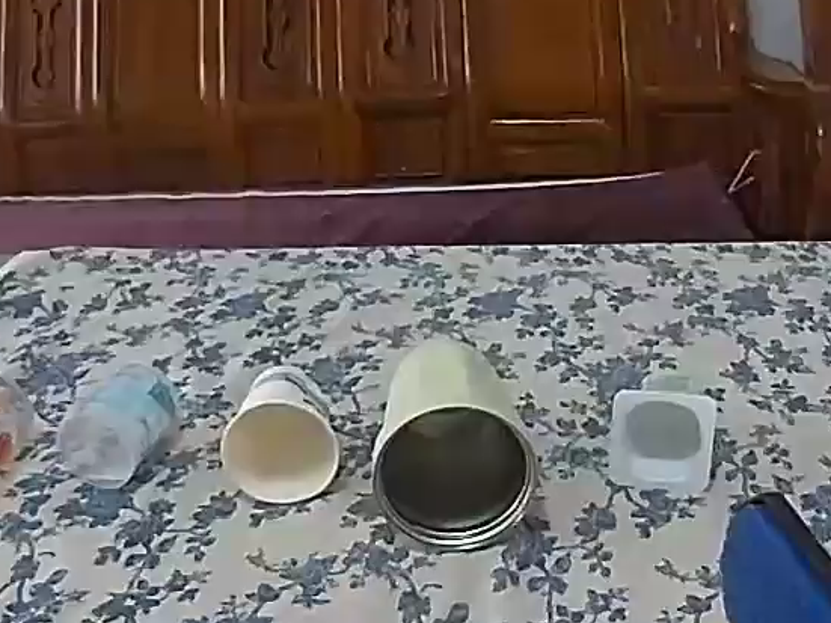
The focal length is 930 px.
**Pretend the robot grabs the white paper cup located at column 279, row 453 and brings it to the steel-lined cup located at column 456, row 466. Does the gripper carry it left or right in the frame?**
Right.

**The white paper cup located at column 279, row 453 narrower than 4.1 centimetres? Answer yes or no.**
No.

